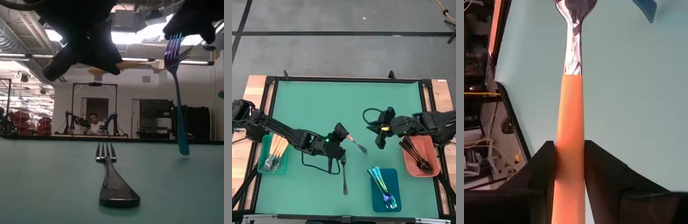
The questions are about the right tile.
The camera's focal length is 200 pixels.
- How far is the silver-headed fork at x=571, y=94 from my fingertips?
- 1.2 in from the fingertips.
